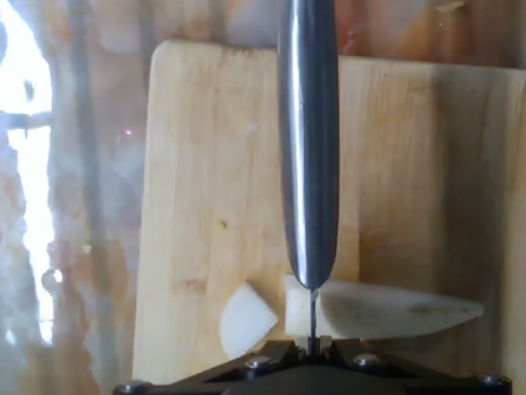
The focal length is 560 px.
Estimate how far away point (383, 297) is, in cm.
29.7
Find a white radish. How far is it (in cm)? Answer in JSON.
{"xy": [249, 318], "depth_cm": 30.6}
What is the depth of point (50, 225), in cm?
32.6
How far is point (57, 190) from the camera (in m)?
0.324
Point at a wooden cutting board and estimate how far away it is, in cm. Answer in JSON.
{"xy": [467, 137], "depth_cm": 29.5}
